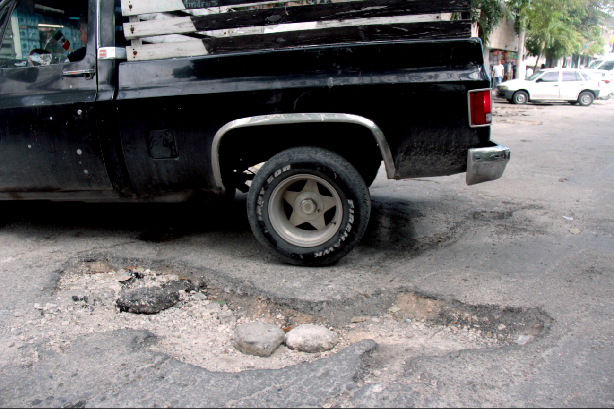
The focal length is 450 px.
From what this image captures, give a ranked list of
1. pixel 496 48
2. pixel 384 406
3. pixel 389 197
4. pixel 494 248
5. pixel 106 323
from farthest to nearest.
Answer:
1. pixel 496 48
2. pixel 389 197
3. pixel 494 248
4. pixel 106 323
5. pixel 384 406

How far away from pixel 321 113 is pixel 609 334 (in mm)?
2011

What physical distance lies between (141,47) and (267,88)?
93 centimetres

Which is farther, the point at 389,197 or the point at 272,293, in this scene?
the point at 389,197

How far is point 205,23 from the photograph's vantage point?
115 inches

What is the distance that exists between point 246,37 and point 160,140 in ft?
2.96

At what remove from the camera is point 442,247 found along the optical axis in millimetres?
3439

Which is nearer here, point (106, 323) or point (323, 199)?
point (106, 323)

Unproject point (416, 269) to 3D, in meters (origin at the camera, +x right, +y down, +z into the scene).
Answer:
(0.74, 0.44, 3.02)

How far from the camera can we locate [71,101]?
3.09m

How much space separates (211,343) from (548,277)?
2178mm

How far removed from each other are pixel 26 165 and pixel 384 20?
2731 mm

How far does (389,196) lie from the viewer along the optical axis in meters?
4.80

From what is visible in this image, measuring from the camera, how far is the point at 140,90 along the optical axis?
118 inches

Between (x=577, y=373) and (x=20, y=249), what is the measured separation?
3.71 m

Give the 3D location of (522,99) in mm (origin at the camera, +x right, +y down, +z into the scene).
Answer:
(8777, -4292, 18203)

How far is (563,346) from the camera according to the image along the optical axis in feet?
7.16

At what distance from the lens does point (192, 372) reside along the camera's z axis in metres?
1.99

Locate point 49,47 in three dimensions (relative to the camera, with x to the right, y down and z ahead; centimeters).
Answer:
(-193, -118, 334)

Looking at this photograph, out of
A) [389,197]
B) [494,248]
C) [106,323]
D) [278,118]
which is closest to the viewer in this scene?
[106,323]

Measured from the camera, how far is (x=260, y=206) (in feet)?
9.96

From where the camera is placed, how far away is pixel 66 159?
3.17 metres

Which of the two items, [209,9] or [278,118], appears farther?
[209,9]
